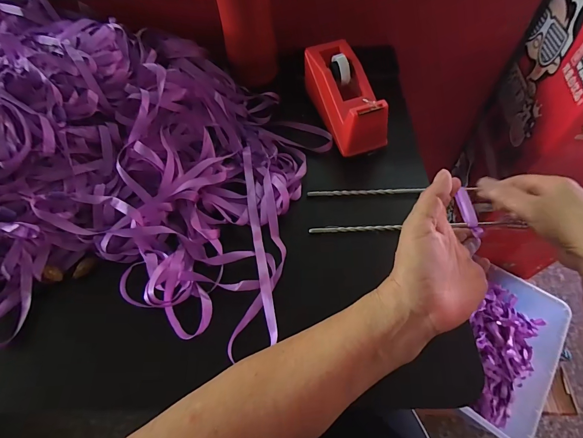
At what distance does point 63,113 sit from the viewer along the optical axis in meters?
0.362

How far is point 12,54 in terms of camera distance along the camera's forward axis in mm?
358

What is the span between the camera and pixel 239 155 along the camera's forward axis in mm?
406

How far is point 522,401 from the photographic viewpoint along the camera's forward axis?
61.0cm

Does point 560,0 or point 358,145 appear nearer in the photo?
point 358,145

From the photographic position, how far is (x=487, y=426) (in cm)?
55.3

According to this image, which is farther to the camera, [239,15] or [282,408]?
[239,15]

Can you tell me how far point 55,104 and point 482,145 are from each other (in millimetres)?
704

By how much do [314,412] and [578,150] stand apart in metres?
0.480

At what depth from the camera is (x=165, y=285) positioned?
1.024 ft

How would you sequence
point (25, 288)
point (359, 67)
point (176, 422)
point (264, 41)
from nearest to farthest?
point (176, 422) → point (25, 288) → point (359, 67) → point (264, 41)

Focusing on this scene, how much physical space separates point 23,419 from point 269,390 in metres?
1.218

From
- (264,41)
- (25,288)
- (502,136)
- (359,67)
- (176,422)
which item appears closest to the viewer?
(176,422)

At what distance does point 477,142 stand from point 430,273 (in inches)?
21.45

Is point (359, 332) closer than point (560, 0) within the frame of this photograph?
Yes

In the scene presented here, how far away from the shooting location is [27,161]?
0.343 metres

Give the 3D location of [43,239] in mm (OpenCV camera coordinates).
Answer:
(-254, 21, 335)

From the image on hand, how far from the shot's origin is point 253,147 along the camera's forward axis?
0.422 meters

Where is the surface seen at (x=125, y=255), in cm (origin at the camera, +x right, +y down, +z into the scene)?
(-17.6, 3.9, 34.6)

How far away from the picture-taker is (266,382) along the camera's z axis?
0.233 meters

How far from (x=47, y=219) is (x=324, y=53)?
1.239ft

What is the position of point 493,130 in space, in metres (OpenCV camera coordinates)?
(0.379, -0.167, 0.614)

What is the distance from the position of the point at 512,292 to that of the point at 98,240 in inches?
30.82
